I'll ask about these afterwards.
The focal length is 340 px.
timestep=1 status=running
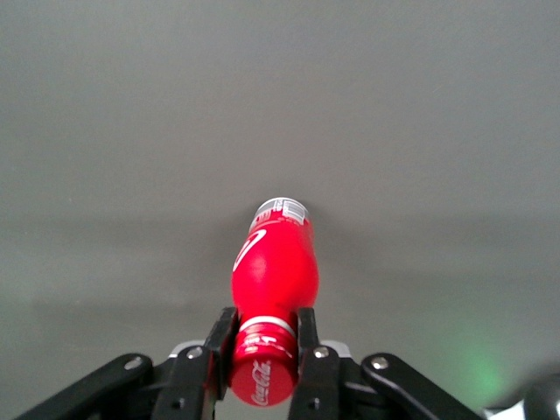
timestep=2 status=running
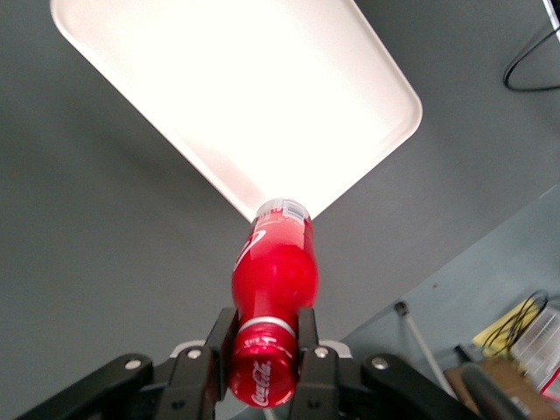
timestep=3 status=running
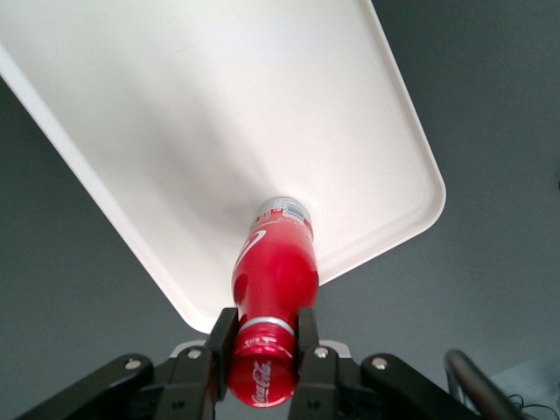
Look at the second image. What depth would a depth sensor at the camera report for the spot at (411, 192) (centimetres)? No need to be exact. 49 cm
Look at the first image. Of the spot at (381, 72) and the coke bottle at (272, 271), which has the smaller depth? The coke bottle at (272, 271)
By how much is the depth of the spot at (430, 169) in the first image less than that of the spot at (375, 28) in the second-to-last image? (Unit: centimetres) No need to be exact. 9 cm
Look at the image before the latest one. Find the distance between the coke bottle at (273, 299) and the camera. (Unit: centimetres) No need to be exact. 16 cm
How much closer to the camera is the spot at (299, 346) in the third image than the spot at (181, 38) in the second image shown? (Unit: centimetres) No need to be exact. 26 cm
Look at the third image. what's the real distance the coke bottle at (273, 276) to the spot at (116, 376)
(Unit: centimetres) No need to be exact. 8 cm
